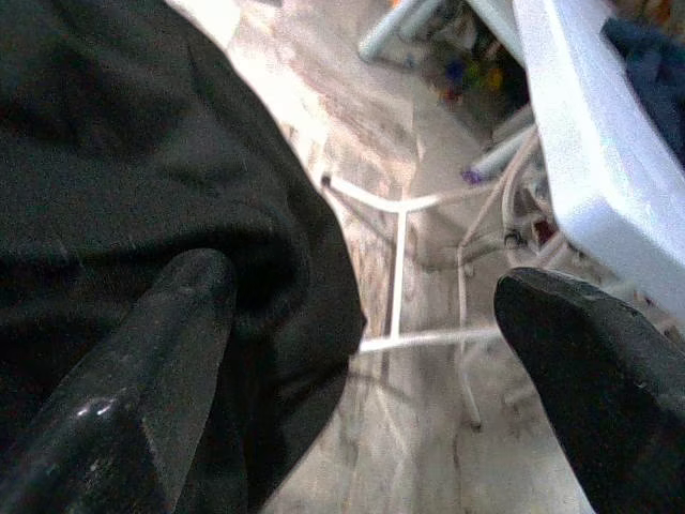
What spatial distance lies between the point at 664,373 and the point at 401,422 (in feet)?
3.361

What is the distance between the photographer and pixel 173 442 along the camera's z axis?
2.60 inches

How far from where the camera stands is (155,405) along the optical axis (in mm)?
60

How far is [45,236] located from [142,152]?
0.047 m

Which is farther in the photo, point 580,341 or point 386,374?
point 386,374

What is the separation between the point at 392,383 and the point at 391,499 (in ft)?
0.807

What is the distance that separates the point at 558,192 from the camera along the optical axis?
0.371 m

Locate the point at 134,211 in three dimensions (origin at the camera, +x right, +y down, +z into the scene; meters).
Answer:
(-0.046, -0.010, 0.095)

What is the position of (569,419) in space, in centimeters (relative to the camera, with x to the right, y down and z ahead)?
(4.0, 2.9, 7.6)

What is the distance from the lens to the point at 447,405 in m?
1.115

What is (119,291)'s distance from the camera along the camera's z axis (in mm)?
90

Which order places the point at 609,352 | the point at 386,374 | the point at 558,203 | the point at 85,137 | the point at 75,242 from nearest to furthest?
the point at 609,352 → the point at 75,242 → the point at 85,137 → the point at 558,203 → the point at 386,374

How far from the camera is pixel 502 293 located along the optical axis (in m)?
0.102

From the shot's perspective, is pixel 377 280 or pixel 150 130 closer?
pixel 150 130

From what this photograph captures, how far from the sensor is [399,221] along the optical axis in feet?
3.637

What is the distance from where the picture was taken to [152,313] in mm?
69

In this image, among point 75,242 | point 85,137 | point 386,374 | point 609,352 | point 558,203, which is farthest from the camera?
point 386,374

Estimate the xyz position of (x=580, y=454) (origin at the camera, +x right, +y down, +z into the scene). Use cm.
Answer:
(4.0, 3.3, 7.2)

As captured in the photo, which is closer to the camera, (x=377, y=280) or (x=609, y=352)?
(x=609, y=352)

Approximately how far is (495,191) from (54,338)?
1.009 metres

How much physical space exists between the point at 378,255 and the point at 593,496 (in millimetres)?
1136

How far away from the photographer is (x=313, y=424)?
0.773ft

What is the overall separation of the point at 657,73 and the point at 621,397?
0.624m
